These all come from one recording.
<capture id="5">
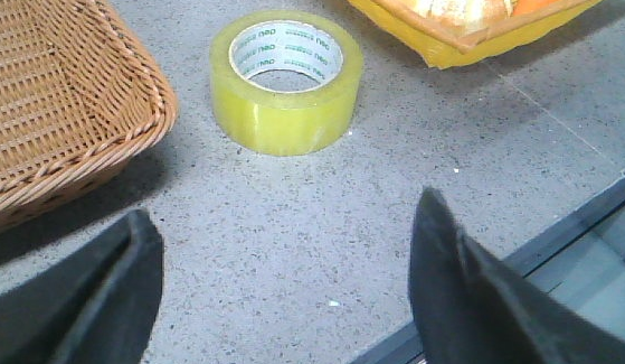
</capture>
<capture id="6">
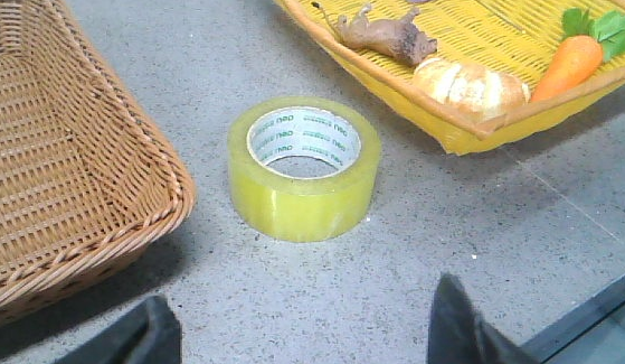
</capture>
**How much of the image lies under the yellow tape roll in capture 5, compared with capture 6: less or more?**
more

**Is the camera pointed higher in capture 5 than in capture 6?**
no

